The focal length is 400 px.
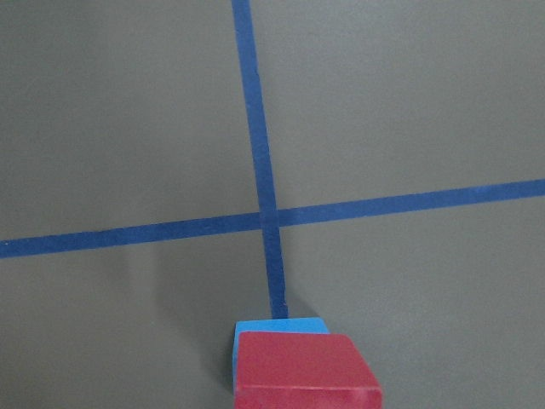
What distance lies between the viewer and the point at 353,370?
0.491ft

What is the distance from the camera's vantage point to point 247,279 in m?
0.230

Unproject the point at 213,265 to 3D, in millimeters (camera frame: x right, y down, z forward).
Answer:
(-34, 34, 228)

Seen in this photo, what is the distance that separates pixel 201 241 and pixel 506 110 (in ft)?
0.637

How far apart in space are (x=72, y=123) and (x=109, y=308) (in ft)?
0.349

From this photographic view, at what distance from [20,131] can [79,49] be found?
0.056 metres

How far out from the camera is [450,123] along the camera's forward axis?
231mm

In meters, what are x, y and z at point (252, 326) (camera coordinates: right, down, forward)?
(-0.011, 0.069, 0.225)

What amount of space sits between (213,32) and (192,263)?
5.15 inches

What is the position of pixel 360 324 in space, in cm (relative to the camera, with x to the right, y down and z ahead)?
(5.2, 7.0, 23.5)

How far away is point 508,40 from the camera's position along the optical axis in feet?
0.754

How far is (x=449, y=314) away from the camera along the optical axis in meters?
0.237

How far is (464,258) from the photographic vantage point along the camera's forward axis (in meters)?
0.236

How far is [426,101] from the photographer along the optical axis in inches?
9.03

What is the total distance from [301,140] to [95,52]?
0.124m

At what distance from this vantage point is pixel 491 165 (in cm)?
23.3

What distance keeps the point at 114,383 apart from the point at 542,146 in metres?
0.288

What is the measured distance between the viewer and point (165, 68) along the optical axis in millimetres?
221
